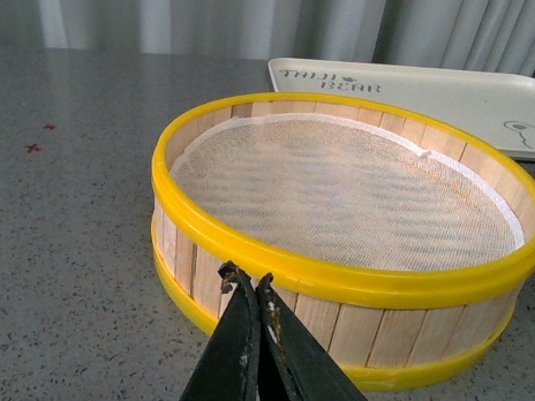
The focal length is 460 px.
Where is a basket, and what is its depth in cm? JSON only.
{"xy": [401, 328], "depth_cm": 19.3}
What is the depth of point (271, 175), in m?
0.32
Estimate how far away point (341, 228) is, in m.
0.27
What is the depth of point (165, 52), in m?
0.70
